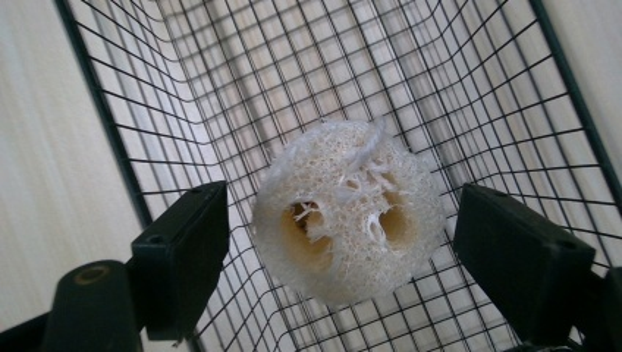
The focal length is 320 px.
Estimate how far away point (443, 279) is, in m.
0.178
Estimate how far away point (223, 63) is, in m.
0.187
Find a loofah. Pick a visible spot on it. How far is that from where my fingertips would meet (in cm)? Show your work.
Where the fingertips would meet: pixel (335, 194), depth ≈ 11.2 cm
Loofah: pixel (349, 213), depth ≈ 10.0 cm
Forward = object depth - fingertip depth = 10.0 - 11.2 = -1.2 cm
Right of the fingertips ≈ 0.4 cm
Down from the fingertips ≈ 0.5 cm
Distance = sqrt(forward^2 + right^2 + down^2) = sqrt((-1.2)^2 + 0.4^2 + 0.5^2) = 1.4 cm
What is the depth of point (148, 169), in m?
0.192
